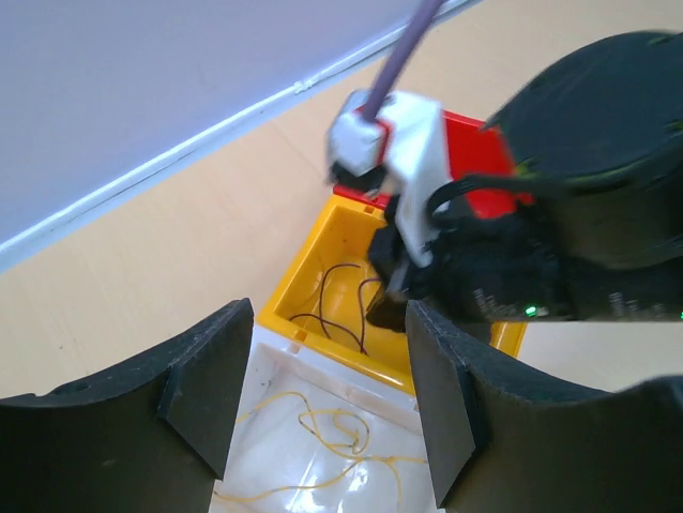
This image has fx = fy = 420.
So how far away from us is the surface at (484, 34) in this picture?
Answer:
0.538 m
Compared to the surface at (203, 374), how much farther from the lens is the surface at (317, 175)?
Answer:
0.343 m
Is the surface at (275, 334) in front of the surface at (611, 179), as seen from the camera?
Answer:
no
